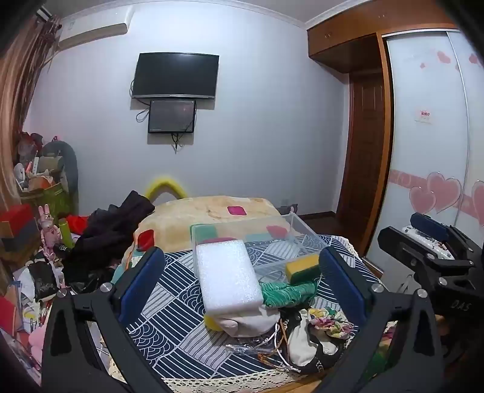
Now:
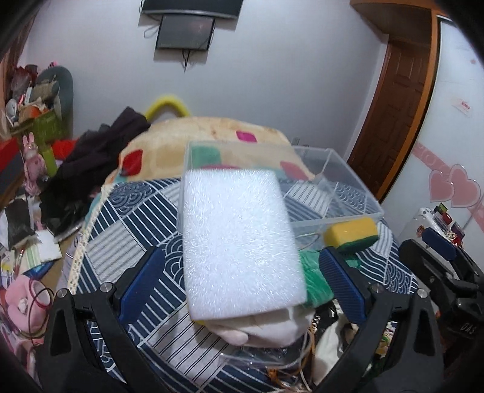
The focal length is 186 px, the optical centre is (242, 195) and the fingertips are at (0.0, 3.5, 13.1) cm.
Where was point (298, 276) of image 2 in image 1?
[257, 288]
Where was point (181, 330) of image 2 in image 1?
[201, 337]
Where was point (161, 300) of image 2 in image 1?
[187, 321]
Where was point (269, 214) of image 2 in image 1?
[240, 261]
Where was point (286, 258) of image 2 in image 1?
[250, 280]
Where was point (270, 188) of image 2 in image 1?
[241, 249]
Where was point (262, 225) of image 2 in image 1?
[237, 267]
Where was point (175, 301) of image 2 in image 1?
[196, 321]
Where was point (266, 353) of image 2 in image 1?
[253, 342]
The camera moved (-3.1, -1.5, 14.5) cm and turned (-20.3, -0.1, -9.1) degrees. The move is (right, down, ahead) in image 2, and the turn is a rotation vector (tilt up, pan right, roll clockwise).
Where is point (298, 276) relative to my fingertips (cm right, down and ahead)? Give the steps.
Match in image 1: (257, 288)
Lens distortion: too large to triangulate
Depth by eye ≈ 11.3 cm
Right of the camera ≈ 3.8 cm
Down from the camera ≈ 5.5 cm
Offset = (right, down, depth) - fingertips = (3.8, 5.5, 11.3) - (0.0, 3.5, 13.1) = (3.8, 2.0, -1.8) cm
If I closed now, would that point be between the fingertips? maybe
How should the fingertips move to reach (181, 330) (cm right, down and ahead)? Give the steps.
Match in image 1: (201, 337)
Lens distortion: too large to triangulate
Depth by eye ≈ 14.2 cm
Right of the camera ≈ -6.0 cm
Down from the camera ≈ 13.4 cm
Offset = (right, down, depth) - fingertips = (-6.0, 13.4, 14.2) - (0.0, 3.5, 13.1) = (-6.0, 9.9, 1.1) cm
If I closed now, would that point be between the fingertips? no
